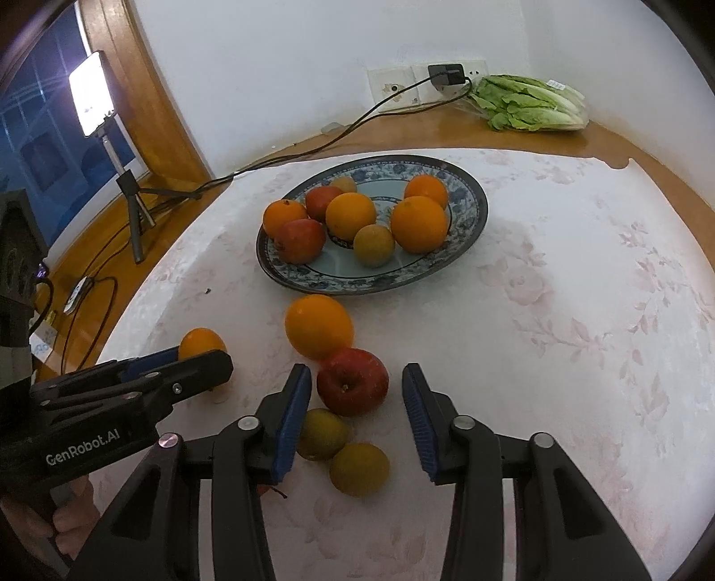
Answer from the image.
- Measured from the camera's view, what's the offset of the blue-patterned plate located at (469, 224) from the red apple located at (353, 381) in left/right, up/down and forward/back?
(1) 0.08 metres right, 0.08 metres up, 0.06 metres forward
(2) 0.08 metres right, 0.08 metres down, 0.06 metres forward
(3) 0.08 metres left, 0.08 metres down, 0.06 metres forward
(4) 0.08 metres left, 0.08 metres up, 0.06 metres forward
- 1
- I'm curious, is the red apple wider than 0.02 metres?
(1) No
(2) Yes
- 2
